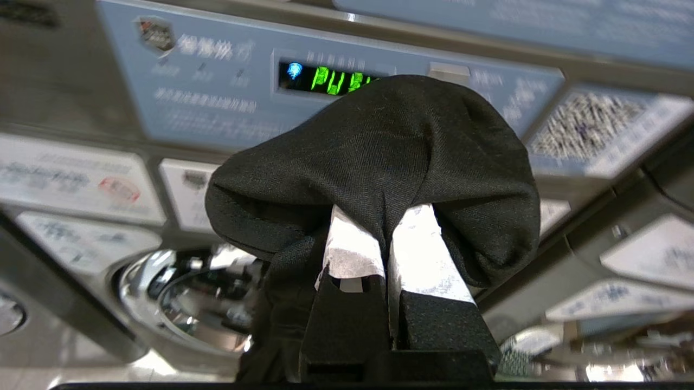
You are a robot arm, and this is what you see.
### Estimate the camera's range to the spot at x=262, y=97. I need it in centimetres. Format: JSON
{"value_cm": 23.6}

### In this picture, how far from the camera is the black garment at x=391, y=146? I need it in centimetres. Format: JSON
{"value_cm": 12.0}

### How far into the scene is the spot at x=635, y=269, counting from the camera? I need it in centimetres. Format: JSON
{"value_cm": 43.9}

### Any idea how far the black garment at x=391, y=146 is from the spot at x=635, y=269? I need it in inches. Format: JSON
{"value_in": 18.8}

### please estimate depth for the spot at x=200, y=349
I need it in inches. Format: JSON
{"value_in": 29.4}

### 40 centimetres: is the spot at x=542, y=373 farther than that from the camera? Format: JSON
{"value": true}

